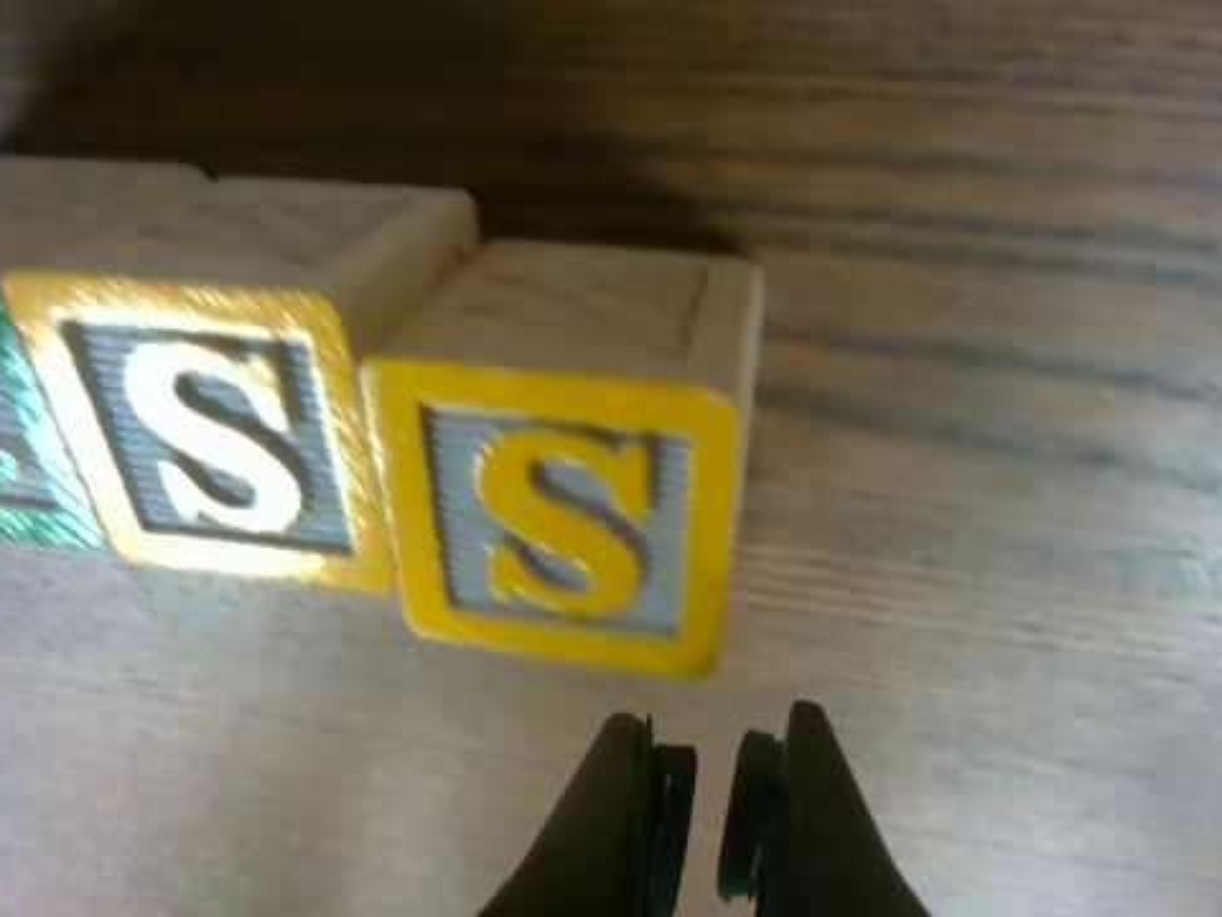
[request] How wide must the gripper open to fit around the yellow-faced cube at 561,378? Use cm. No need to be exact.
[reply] My estimate is 3 cm.
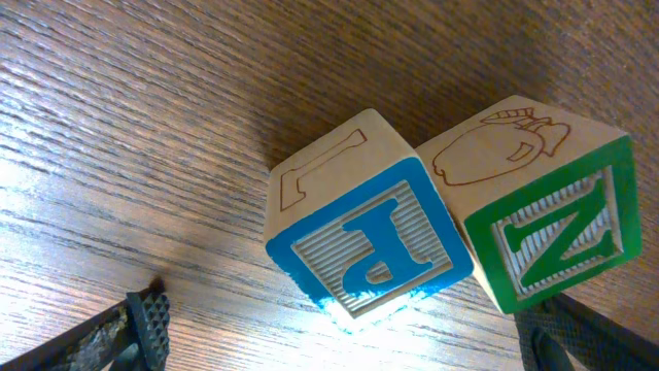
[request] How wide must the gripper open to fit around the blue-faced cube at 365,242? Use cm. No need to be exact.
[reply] My estimate is 3 cm.
